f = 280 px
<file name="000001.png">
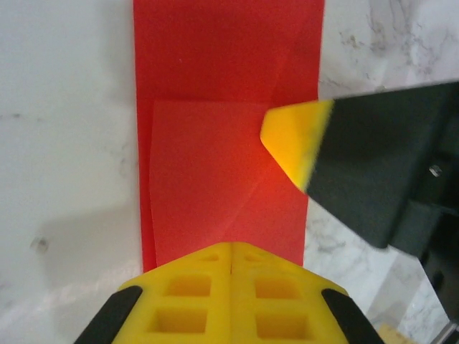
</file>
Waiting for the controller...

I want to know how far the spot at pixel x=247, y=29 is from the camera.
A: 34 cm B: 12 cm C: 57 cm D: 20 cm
B
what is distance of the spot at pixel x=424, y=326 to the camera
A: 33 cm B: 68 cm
A
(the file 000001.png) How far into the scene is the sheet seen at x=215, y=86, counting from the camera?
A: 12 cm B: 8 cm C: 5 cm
A
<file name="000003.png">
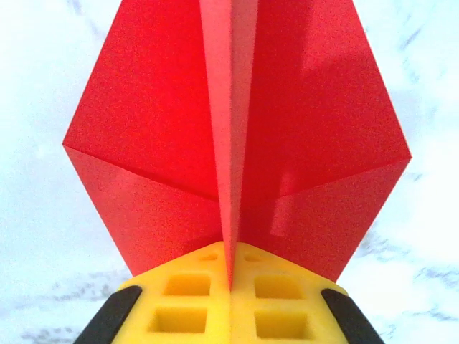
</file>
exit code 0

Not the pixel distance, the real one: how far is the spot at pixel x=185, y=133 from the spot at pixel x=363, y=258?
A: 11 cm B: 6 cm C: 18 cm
A
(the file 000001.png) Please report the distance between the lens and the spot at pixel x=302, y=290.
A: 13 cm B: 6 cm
B
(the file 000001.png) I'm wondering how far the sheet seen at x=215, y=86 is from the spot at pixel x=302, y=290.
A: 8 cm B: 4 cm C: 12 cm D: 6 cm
A
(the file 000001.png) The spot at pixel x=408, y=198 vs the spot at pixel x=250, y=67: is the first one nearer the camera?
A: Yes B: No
A
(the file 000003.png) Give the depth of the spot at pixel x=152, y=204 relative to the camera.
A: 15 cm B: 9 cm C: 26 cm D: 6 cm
B
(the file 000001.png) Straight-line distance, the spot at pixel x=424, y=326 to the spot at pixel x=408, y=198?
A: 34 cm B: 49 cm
A
